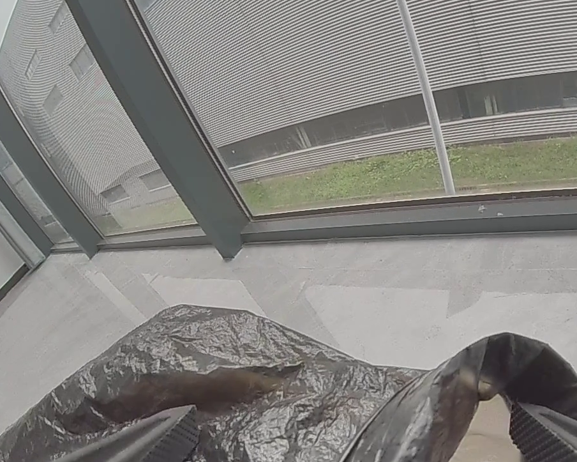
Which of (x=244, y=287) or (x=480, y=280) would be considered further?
(x=244, y=287)

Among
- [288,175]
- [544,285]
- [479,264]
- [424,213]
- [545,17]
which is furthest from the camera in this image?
[288,175]

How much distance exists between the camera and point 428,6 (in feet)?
1.74

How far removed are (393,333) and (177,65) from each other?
3.115ft

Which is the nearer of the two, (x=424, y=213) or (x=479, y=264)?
(x=479, y=264)

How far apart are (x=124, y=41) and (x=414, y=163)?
0.90 m

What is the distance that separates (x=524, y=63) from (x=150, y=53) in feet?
3.31

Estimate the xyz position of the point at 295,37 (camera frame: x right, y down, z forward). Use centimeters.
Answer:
(0.4, -45.3, 71.5)

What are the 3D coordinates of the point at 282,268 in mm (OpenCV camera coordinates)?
(-20, 117, 1027)

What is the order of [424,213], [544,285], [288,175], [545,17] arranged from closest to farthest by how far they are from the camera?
[545,17], [544,285], [424,213], [288,175]

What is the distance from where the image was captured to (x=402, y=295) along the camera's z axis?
2.326 feet

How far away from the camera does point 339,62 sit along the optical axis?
2.314ft

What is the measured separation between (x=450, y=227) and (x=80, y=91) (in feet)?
4.91

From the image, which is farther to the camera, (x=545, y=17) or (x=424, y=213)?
(x=424, y=213)

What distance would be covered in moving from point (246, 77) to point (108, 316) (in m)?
1.17

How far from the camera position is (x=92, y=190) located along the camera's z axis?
1706 millimetres

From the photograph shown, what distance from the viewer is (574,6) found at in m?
0.38

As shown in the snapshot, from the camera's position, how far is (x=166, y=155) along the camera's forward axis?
1.00 m

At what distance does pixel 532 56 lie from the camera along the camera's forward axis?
47.9cm

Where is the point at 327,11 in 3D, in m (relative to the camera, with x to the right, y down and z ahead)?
(0.069, -0.478, 0.639)

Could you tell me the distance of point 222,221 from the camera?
1159 mm

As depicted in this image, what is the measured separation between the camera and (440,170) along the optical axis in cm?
74.7

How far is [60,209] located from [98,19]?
145.4 cm
